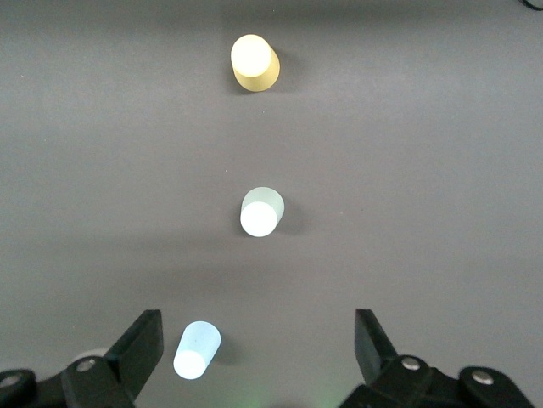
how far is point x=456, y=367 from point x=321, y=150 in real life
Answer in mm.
Close to 508 mm.

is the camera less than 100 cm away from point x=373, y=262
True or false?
True.

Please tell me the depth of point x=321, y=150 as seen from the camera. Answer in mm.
Maybe 567 mm.

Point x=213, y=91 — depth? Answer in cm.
About 55.4 cm from the camera.

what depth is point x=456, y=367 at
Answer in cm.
Point x=456, y=367 sits about 64.5 cm away.

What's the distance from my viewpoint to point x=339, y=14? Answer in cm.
I'd say 52.1 cm.

